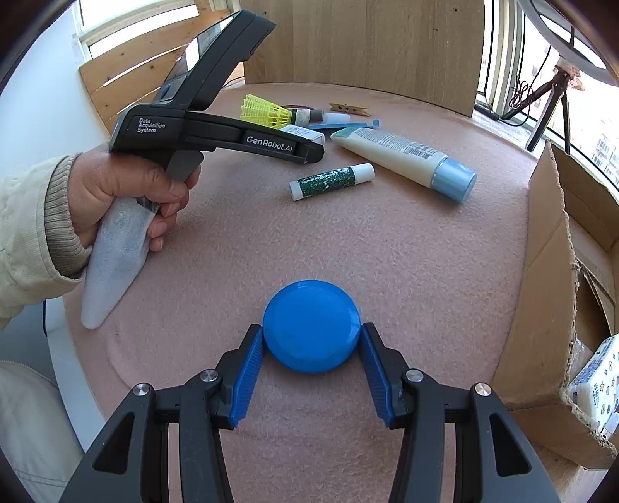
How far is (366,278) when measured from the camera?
0.145 m

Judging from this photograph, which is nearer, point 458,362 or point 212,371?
point 212,371

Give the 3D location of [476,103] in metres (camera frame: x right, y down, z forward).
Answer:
(0.333, -0.331, 0.303)

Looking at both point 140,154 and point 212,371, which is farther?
point 140,154

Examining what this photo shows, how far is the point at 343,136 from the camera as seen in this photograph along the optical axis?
8.15 inches

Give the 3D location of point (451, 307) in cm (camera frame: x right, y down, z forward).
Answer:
(8.6, 2.3, 12.6)

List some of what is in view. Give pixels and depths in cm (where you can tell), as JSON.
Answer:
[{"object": "cardboard box", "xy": [549, 271]}, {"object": "blue lid", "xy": [312, 325], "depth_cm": 11.1}]

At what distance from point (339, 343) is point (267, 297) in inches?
2.26

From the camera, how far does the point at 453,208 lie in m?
0.167

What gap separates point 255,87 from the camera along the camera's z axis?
43.7 centimetres

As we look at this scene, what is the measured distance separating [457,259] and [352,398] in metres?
0.114

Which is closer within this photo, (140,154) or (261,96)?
(140,154)

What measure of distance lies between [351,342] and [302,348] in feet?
0.075

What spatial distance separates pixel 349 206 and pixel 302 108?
0.600 feet

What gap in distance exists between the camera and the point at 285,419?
0.106 m

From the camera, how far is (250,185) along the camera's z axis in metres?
0.208

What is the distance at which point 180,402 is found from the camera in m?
0.060

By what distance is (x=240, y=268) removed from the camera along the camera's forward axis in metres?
0.160
